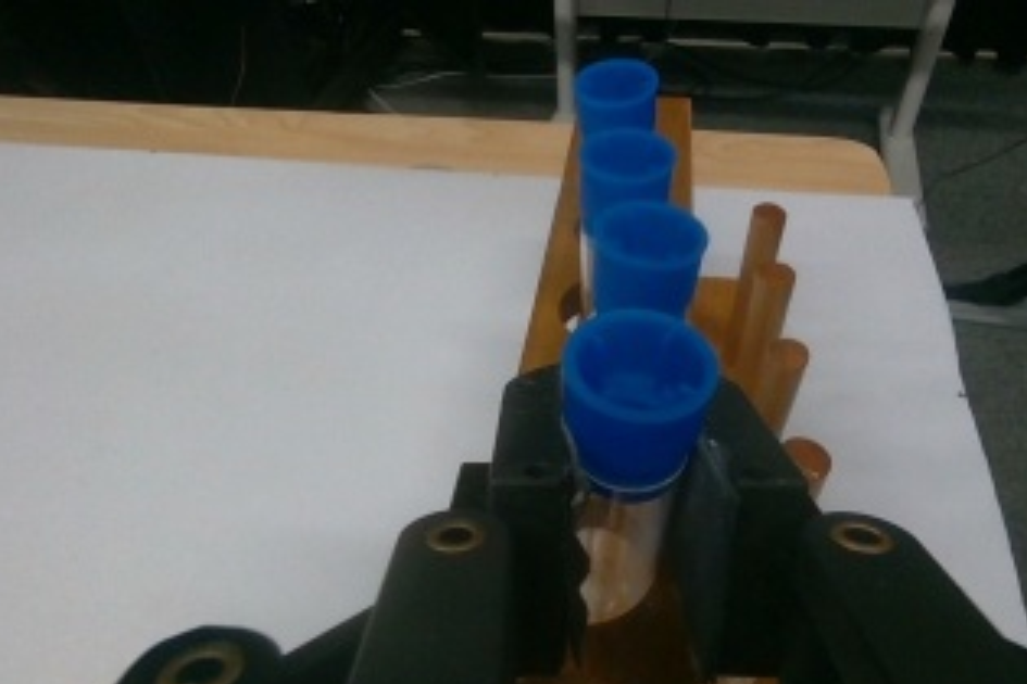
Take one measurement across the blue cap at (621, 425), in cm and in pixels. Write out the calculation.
Actual size: about 2.2 cm
Opposite edges: (601, 487), (658, 314)
Size in the image = sqrt((658 - 601)^2 + (487 - 314)^2) = 182 px
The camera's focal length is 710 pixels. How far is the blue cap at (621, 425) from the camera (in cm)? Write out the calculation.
Depth = focal length * actual size / size in the image = 710 * 2.2 / 182 = 8.6 cm
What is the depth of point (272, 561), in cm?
21.1
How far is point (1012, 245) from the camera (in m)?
1.325
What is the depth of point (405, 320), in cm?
28.4
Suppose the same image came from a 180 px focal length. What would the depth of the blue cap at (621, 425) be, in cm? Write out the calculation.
Depth = focal length * actual size / size in the image = 180 * 2.2 / 182 = 2.2 cm
